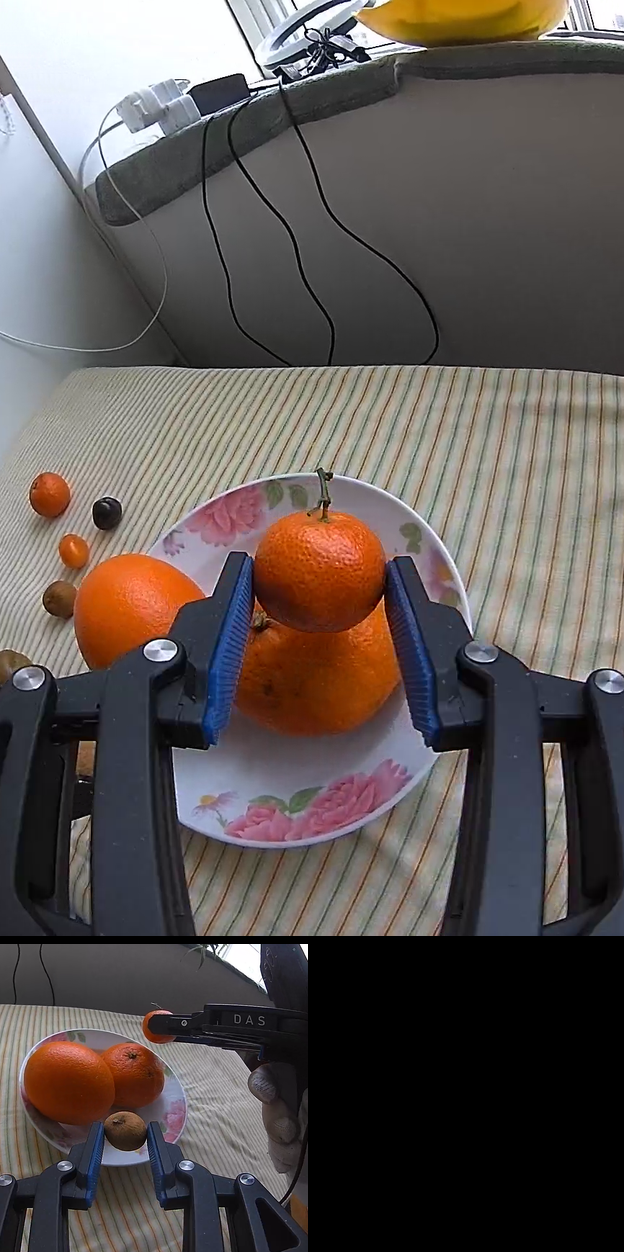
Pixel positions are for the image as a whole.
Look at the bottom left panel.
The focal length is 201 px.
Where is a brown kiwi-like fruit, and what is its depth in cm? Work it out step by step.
Location: (125, 1131)
Edge pixels: (125, 1111), (125, 1151)
Size in pixels = 1151 - 1111 = 40 px
Real size ≈ 2.4 cm
Depth = focal length · real size / size in pixels = 201 · 2.4 / 40 = 12.1 cm
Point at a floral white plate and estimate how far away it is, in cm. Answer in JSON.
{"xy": [172, 1100], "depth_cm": 22.2}
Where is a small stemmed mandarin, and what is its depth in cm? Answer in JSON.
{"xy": [159, 1039], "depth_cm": 17.7}
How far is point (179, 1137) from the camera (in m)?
0.177
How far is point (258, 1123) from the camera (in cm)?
28.6
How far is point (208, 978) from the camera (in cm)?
55.1
